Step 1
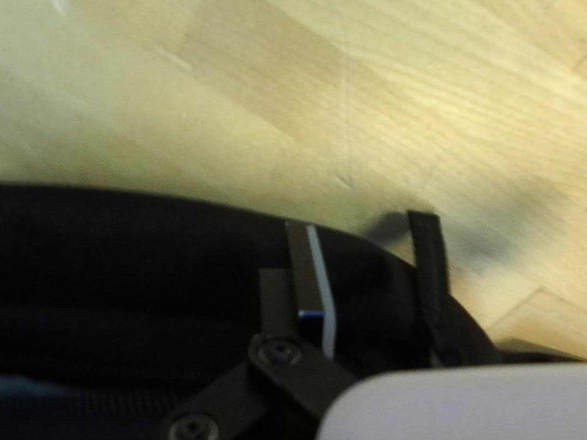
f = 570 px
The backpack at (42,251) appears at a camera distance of 16 cm.
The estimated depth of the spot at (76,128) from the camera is 17 cm.
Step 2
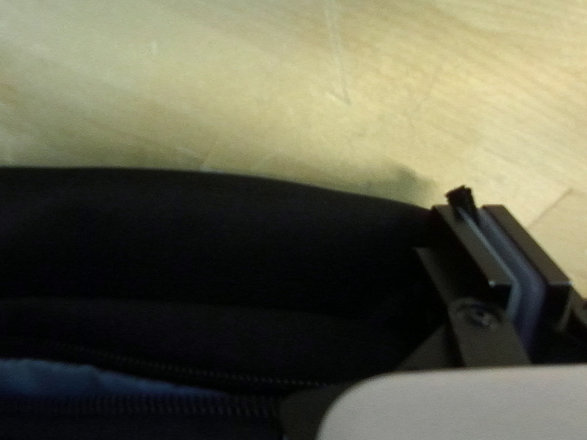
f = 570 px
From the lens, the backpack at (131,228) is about 16 cm away.
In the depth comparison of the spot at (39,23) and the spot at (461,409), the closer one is the spot at (461,409).
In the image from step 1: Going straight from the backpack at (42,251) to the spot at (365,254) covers 10 cm.
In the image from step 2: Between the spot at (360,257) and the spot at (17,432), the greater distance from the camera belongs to the spot at (360,257).
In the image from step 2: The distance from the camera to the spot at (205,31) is 15 cm.
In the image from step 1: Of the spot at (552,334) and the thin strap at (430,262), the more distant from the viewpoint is the spot at (552,334).
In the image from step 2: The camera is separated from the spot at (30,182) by 15 cm.
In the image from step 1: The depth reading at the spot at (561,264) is 19 cm.
